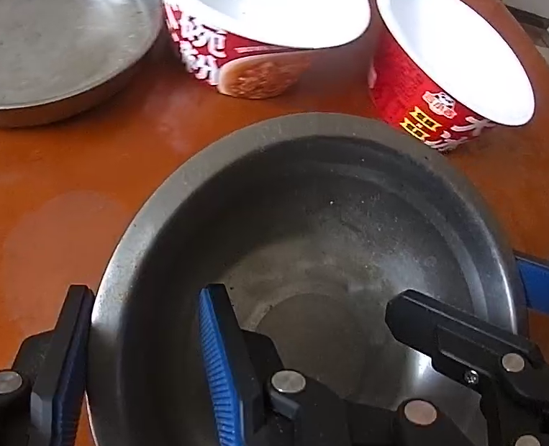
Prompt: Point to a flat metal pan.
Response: (27, 31)

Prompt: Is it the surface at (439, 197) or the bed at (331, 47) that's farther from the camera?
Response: I can't answer that: there isn't a bed in the photo.

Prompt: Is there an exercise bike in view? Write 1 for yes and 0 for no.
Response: 0

